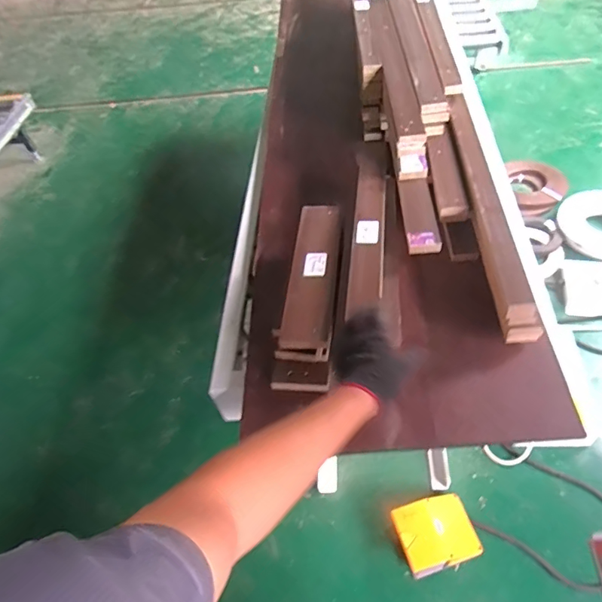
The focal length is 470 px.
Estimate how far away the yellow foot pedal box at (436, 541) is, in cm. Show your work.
Edges: (399, 545), (470, 519)
Physical size ~ 21.9 cm
Size in the image = sqrt((470 - 399)**2 + (545 - 519)**2) = 76 px
Depth = focal length * physical size / size in the image = 470 * 21.9 / 76 = 135.4 cm
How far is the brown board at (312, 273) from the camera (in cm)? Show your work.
Edges: (320, 205), (302, 351)
Physical size ~ 29.0 cm
Size in the image = sqrt((320 - 302)**2 + (351 - 205)**2) = 147 px
Depth = focal length * physical size / size in the image = 470 * 29.0 / 147 = 92.7 cm
